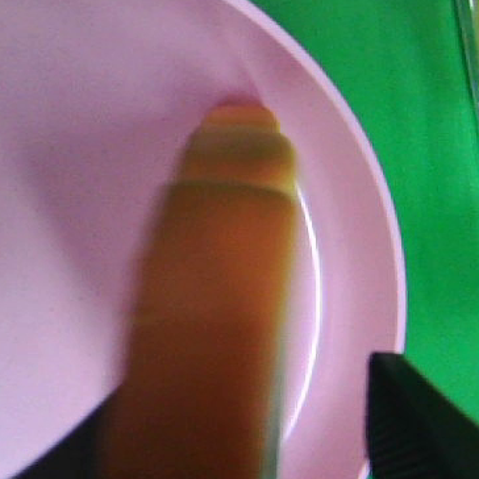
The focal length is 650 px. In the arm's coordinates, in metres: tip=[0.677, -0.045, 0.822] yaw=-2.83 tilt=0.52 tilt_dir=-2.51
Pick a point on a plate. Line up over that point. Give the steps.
Plate: at (30, 87)
Spot straight below the gripper: (133, 287)
Error right in the picture ≈ -0.025 m
Error up in the picture ≈ 0.055 m
Picture right, in the arm's axes = (cos(yaw), sin(yaw)) = (cos(-2.83), sin(-2.83)) = (-0.952, -0.307)
Picture up, in the arm's axes = (-sin(yaw), cos(yaw)) = (0.307, -0.952)
Move = error right · picture right + error up · picture up = -0.025 · (-0.952, -0.307) + 0.055 · (0.307, -0.952) = (0.041, -0.045) m
Goal = tip + move = (0.677, -0.045) + (0.041, -0.045) = (0.718, -0.090) m
Distance to move = √(0.041² + (-0.045)²) = 0.061 m
Already lined up (within 0.02 m)? 0.061 ≥ 0.02, so no
